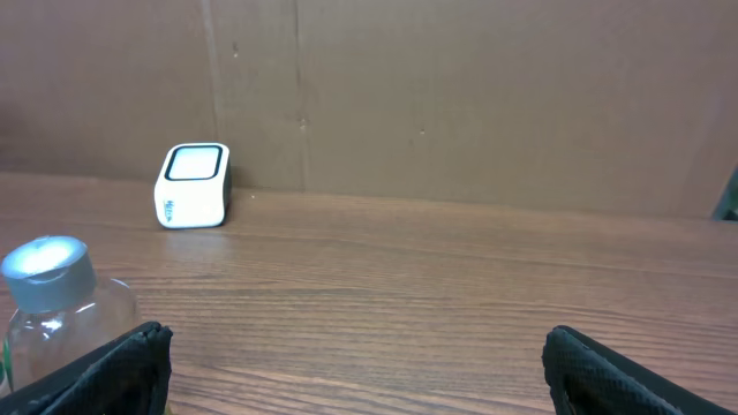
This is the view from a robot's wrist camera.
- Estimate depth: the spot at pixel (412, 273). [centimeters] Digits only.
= 43.7
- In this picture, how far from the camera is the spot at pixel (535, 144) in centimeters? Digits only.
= 56.8
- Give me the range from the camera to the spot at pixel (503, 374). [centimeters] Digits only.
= 30.9
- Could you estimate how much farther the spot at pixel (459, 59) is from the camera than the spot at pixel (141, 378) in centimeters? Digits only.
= 45.2
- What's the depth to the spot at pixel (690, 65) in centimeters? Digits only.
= 49.7
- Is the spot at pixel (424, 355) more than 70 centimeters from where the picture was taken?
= no
